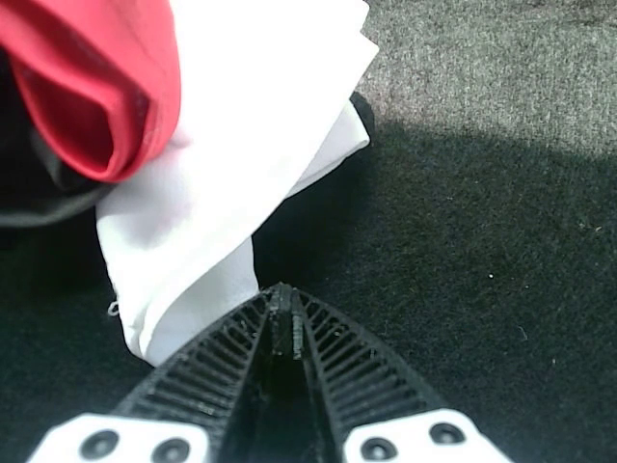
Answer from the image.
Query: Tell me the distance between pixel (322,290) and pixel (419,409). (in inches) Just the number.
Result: 2.6
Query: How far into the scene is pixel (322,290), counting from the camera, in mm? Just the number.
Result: 147
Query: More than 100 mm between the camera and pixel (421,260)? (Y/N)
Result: Y
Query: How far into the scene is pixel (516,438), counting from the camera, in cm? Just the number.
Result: 13.9
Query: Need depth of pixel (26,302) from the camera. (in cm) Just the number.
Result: 15.2
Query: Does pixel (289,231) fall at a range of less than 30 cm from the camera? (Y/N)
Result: Y
